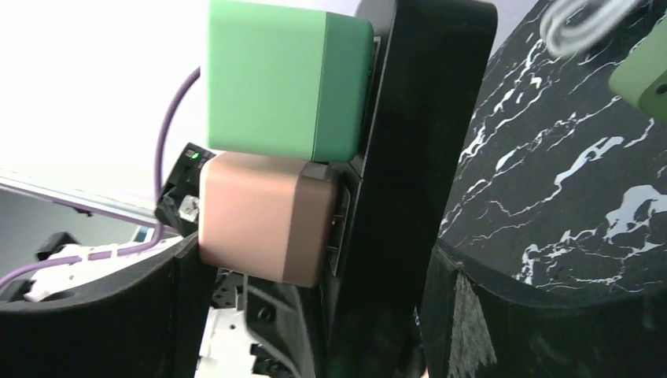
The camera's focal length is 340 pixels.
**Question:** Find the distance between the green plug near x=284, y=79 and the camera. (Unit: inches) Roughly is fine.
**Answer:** 4 in

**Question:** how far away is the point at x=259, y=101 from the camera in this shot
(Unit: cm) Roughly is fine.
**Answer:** 9 cm

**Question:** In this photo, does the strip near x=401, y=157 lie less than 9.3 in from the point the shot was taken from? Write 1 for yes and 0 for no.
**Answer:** 1

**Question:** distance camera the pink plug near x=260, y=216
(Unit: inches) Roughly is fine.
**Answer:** 4 in

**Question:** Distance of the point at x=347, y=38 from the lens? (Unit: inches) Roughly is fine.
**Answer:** 4 in

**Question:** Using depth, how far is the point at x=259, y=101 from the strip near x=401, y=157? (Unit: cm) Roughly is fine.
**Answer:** 4 cm

